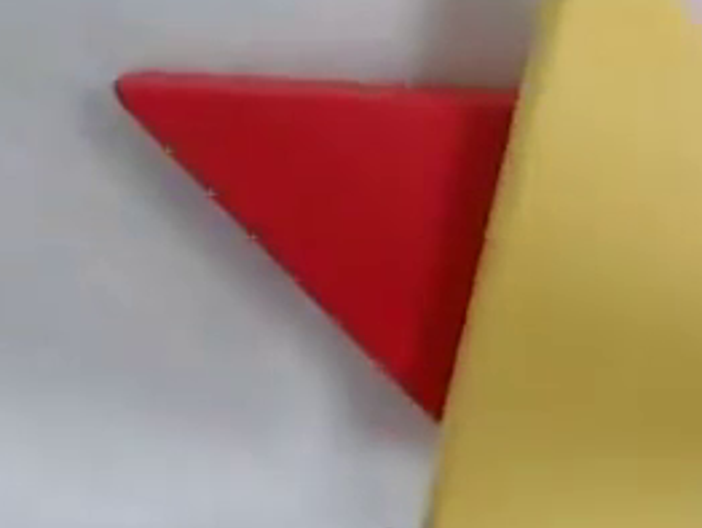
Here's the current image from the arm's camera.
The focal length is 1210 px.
Query: What is the distance between the surface at x=488, y=62 and the surface at x=41, y=242, measured point to point? I need it in metres. No need to be exact. Answer in JSON.
Result: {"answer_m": 0.05}
Query: Find the difference in distance from the camera, the surface at x=363, y=499 versus the surface at x=630, y=288. I need it in metres. No need to be exact. Answer in JSON.
Result: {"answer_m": 0.03}
Query: Estimate depth: the surface at x=488, y=62. I need it in metres. No need to be exact. Answer in JSON.
Result: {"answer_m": 0.12}
Query: Tell me which of the surface at x=41, y=242 and the surface at x=566, y=253 sits nearer to the lens. Answer in JSON.
Result: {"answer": "surface at x=566, y=253"}
Query: I want to know how far the surface at x=395, y=229 is from the camera. I need it in metres. No need to be exact. Answer in JSON.
Result: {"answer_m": 0.12}
Query: Report the point-to-point distance between the surface at x=395, y=229 and the surface at x=363, y=499. I need it in metres. No need to be exact. Answer in JSON.
Result: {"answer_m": 0.04}
Query: Please estimate how far the surface at x=630, y=288 lies from the surface at x=113, y=242. I need it in metres. No need to be exact. Answer in JSON.
Result: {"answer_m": 0.06}
